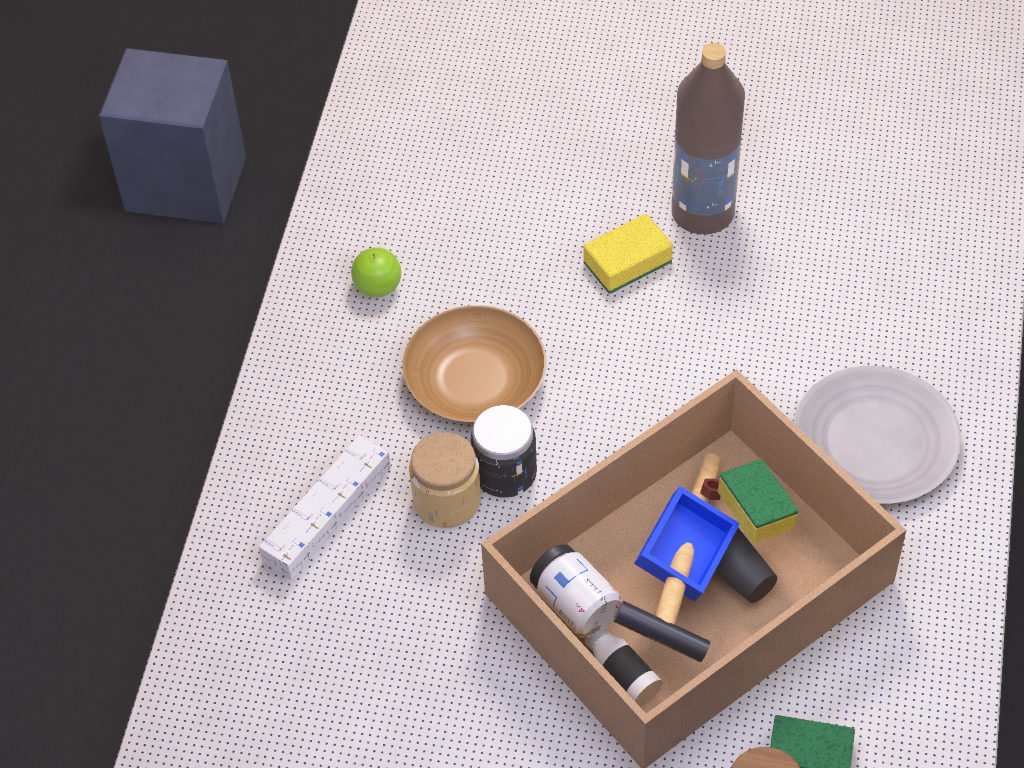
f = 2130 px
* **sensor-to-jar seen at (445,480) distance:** 2.58 m
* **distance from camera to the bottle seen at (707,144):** 2.77 m
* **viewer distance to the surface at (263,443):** 2.74 m
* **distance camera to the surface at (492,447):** 2.61 m
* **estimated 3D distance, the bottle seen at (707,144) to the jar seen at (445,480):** 0.58 m
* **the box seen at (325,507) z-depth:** 2.64 m
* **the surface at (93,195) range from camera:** 4.00 m
